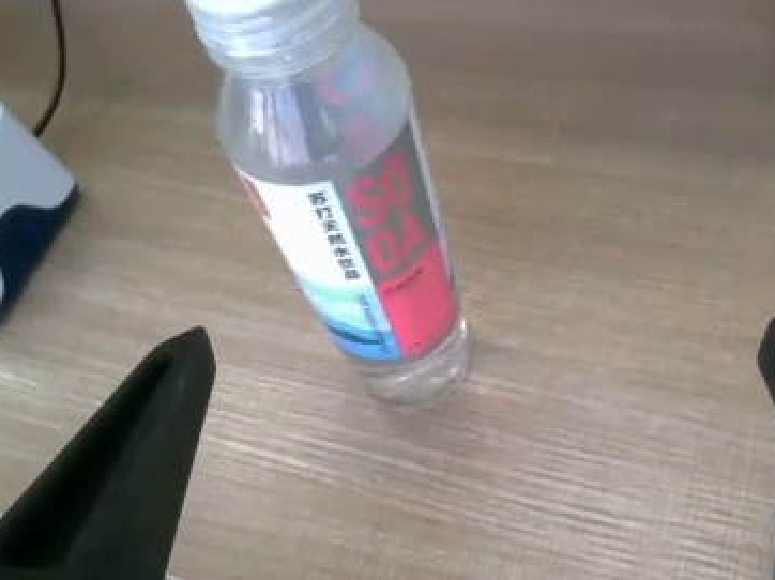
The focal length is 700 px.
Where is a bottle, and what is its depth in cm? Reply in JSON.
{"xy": [317, 135], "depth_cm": 18.6}
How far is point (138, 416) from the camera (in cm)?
10.4
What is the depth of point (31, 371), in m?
0.375
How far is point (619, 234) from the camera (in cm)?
36.1
